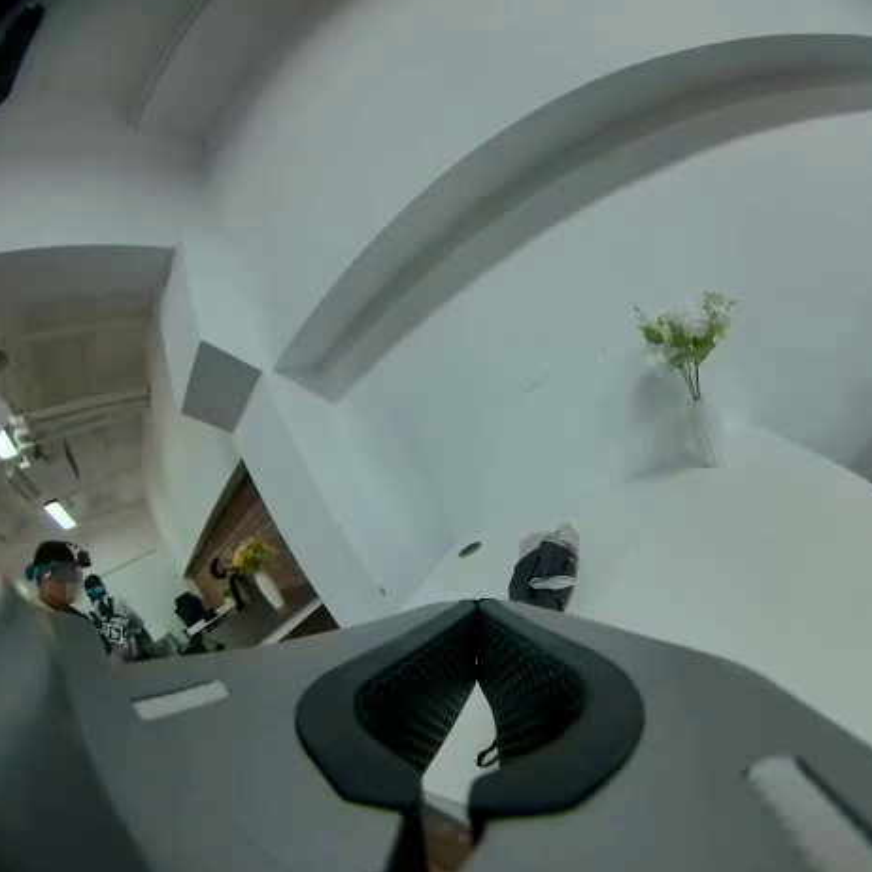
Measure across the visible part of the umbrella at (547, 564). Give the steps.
Physical size ≈ 7.9 cm
Endpoints: (520, 558), (577, 571)
Size in the image = √((577 - 520)² + (571 - 558)²) = 58 px
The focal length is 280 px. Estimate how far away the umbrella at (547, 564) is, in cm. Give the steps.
Distance = focal length · physical size / size in the image = 280 · 7.9 / 58 = 38.1 cm
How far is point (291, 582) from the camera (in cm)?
147.3
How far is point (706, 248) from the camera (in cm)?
37.8
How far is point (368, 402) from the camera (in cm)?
80.5
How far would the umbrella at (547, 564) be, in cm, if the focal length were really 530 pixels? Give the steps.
Distance = focal length · physical size / size in the image = 530 · 7.9 / 58 = 72.2 cm
